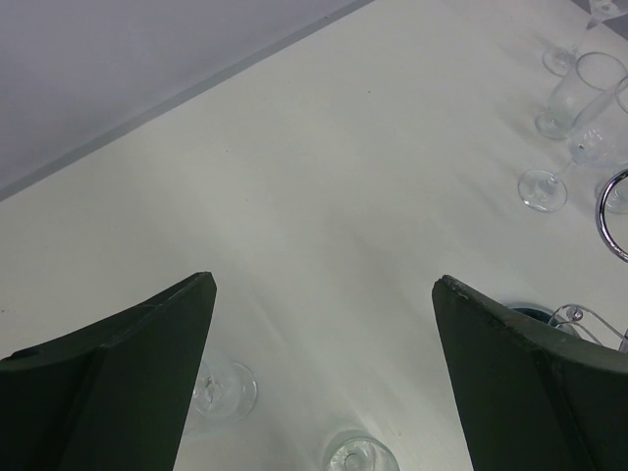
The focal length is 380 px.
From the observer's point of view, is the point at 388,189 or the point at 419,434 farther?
the point at 388,189

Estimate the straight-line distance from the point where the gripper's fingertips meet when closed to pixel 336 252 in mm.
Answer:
378

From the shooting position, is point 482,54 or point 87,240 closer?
point 87,240

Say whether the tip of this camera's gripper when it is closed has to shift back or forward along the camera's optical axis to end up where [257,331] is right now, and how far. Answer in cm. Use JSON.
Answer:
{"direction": "forward", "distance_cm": 33.9}

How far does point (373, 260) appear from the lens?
522 mm

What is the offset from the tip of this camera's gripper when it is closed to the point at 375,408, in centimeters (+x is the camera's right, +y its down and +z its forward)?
(6.6, 18.6, 30.5)

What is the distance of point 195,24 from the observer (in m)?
0.569

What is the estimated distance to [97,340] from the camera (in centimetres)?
8.2

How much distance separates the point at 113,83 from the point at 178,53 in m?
0.107

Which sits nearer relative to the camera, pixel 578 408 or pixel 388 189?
pixel 578 408

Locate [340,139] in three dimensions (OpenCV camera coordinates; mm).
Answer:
(34, -149, 594)

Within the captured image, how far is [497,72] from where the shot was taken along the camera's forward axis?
2.110 feet

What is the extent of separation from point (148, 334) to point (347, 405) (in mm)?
408

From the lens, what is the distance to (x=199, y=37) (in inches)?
23.23

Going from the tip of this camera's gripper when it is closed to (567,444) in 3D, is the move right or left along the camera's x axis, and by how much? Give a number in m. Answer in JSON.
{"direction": "right", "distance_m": 0.043}

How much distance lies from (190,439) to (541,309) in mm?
463

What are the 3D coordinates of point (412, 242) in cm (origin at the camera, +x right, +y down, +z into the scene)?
(13.0, 0.9, 53.1)

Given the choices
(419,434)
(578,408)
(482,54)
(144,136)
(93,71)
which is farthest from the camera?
(482,54)

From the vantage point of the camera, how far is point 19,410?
5.7 cm

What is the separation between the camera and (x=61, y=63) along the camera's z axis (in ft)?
1.632

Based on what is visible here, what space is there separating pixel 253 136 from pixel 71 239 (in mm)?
301

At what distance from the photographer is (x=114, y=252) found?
0.527 meters

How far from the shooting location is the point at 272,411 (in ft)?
1.486

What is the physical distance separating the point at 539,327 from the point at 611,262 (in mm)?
550

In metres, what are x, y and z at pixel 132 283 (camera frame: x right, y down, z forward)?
(-0.249, 0.063, 0.511)

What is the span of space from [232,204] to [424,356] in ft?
1.089

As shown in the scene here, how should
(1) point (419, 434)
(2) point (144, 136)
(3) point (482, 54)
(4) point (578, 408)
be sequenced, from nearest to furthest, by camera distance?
(4) point (578, 408) < (1) point (419, 434) < (2) point (144, 136) < (3) point (482, 54)
